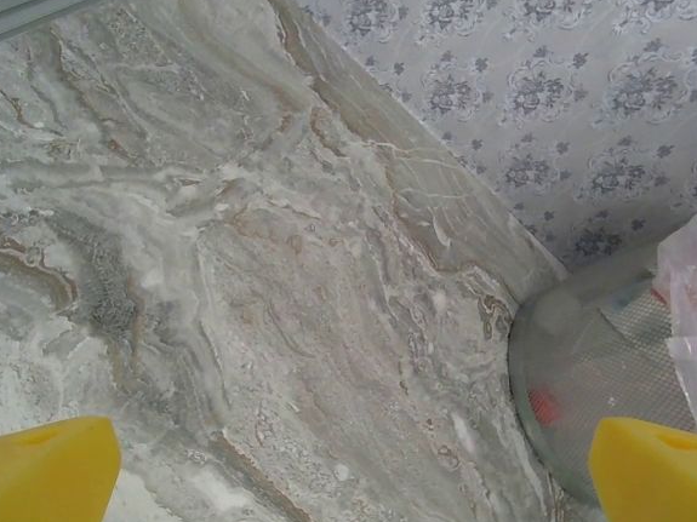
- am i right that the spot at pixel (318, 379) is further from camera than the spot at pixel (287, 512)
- yes
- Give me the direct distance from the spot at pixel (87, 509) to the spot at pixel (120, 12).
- 39.6 centimetres
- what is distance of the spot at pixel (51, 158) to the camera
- 30.0 centimetres
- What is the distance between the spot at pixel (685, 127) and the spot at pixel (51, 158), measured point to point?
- 49.9 centimetres
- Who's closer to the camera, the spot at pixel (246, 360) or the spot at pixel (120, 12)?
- the spot at pixel (246, 360)
